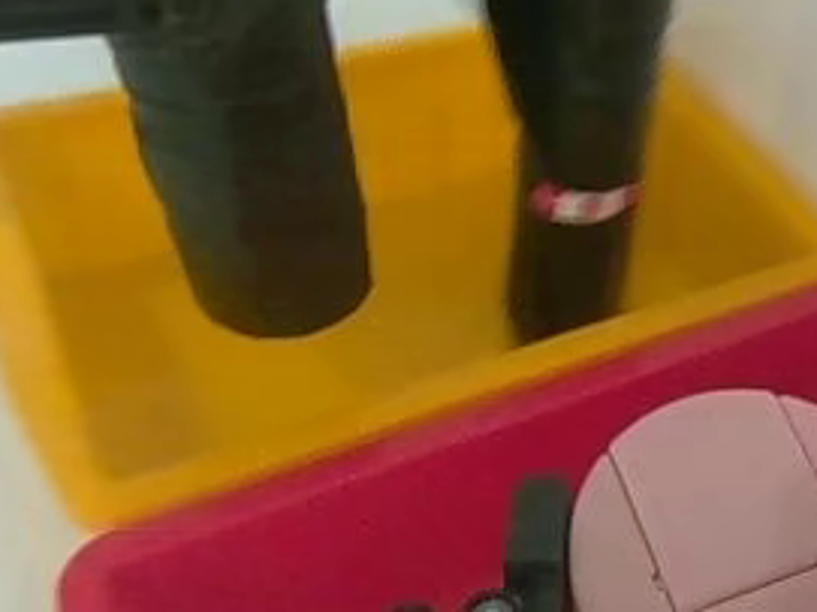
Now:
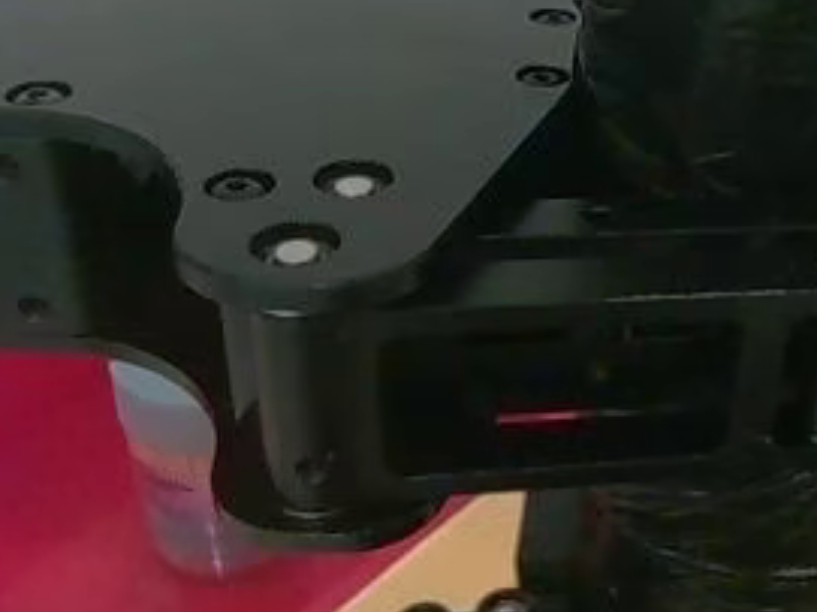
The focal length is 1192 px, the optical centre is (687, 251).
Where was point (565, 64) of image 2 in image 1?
on the gripper
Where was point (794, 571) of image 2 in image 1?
moved
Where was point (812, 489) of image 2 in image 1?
on the gripper
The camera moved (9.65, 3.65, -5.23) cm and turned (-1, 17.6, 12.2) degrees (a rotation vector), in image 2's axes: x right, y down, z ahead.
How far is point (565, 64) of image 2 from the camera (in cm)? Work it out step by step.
Same point in image 1: it moves with the camera, so can't triangulate
Estimated depth ≈ 12.2 cm
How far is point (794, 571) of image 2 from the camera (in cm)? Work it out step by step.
Same point in image 1: it moved, so can't triangulate
Estimated depth ≈ 13.1 cm
